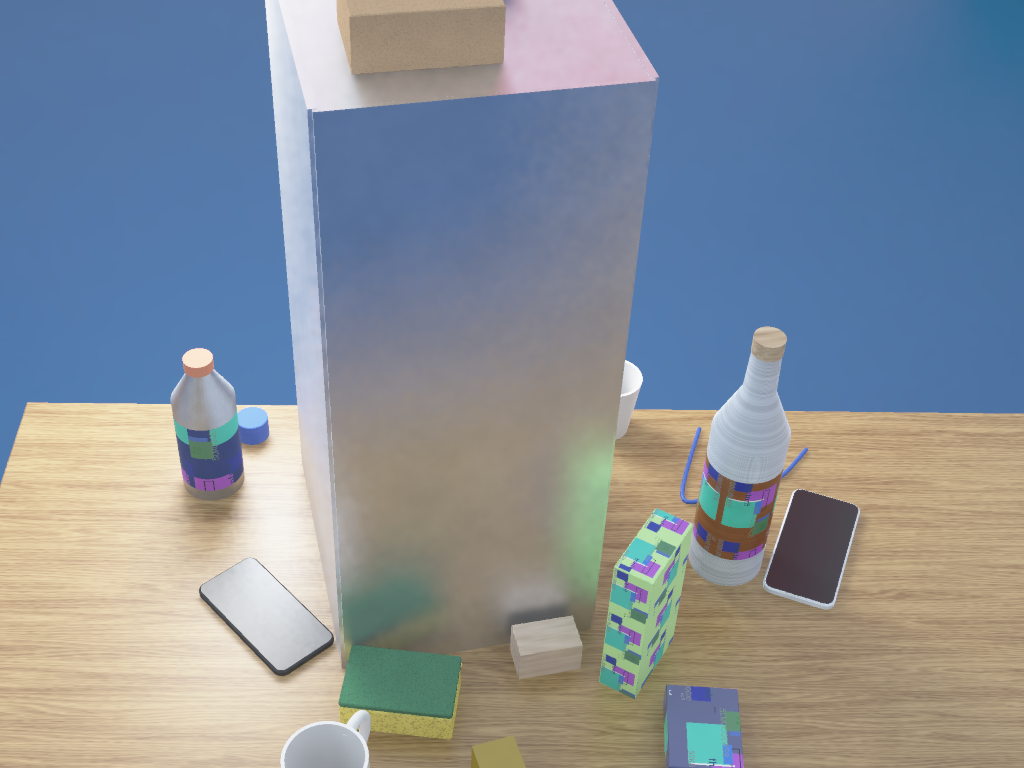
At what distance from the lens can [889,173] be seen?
328.7cm

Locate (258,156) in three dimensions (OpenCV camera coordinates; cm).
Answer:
(-56.3, -50.6, 323.7)

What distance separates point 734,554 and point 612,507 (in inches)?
6.39

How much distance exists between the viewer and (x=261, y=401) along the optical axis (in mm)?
2643

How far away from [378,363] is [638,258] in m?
1.916

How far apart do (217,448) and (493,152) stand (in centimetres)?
59.6

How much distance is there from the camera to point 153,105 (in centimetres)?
337.7

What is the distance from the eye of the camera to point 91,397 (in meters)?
2.633

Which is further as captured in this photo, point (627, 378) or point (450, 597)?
point (627, 378)

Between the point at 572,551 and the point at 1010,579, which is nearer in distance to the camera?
the point at 572,551

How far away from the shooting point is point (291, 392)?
2.664 meters

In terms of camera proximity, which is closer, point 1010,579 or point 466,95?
point 466,95

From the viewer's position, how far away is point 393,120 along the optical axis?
3.290ft

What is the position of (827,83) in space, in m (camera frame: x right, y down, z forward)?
(0.775, -0.738, 3.576)

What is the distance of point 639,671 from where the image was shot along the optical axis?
4.445 ft

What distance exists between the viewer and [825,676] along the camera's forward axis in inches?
55.57

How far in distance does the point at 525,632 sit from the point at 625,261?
424 mm

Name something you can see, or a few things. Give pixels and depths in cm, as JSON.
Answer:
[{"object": "sponge", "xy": [402, 690], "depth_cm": 133.2}, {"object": "phone", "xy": [812, 549], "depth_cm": 152.3}]
